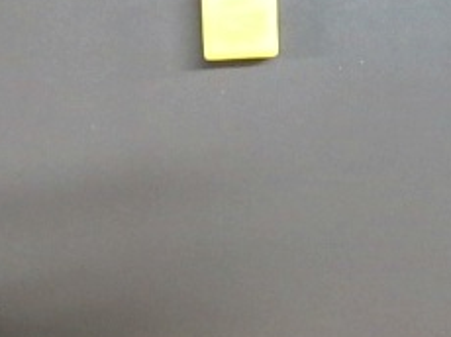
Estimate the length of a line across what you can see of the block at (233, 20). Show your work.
True size ~ 5.0 cm
Endpoints: (203, 22), (278, 18)
Apparent size = sqrt((278 - 203)**2 + (22 - 18)**2) = 75 px
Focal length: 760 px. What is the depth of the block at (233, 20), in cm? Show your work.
Distance = focal length * true size / apparent size = 760 * 5.0 / 75 = 50.7 cm
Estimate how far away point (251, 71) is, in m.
0.561
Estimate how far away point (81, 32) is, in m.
0.554
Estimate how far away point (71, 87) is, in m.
0.564
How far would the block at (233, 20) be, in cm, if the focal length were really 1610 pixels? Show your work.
Distance = focal length * true size / apparent size = 1610 * 5.0 / 75 = 107.3 cm
